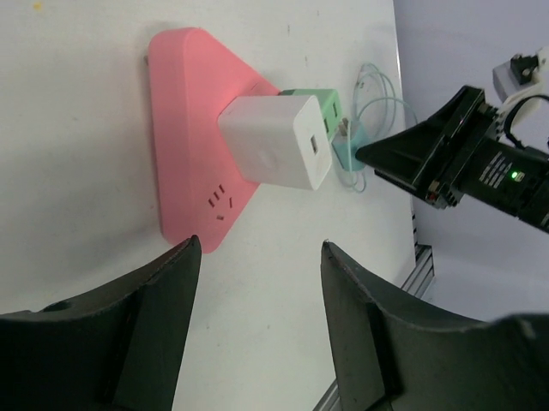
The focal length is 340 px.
Along the viewing direction, how far away is the surface at (455,311)?
Answer:
Roughly 28.1 inches.
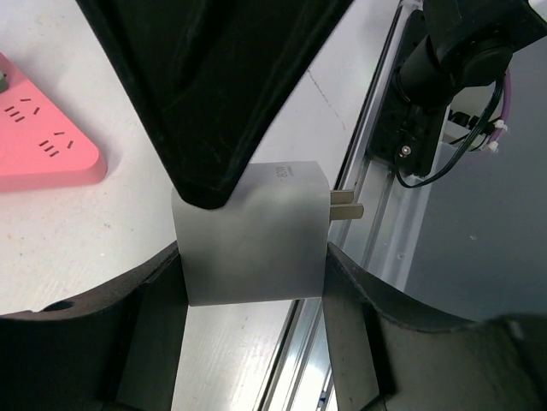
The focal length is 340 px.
Along the viewing direction, how far away is the surface at (285,302)?
Answer:
Roughly 12.0 inches.
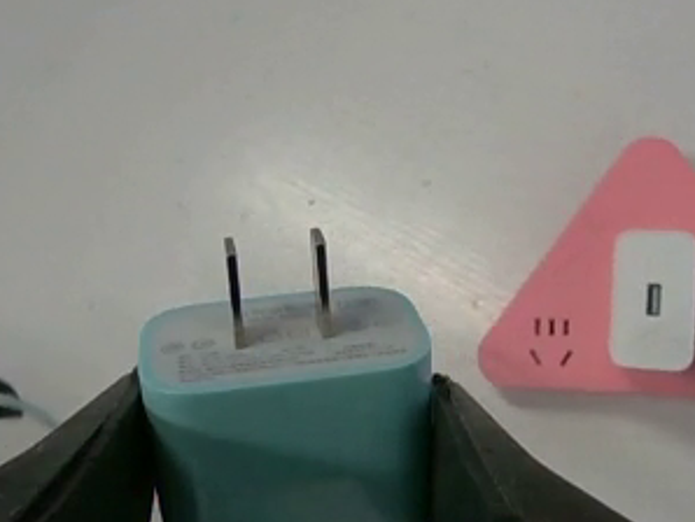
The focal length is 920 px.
Along the viewing direction, how far away is the surface at (502,182)?
Answer:
Roughly 18.9 inches.
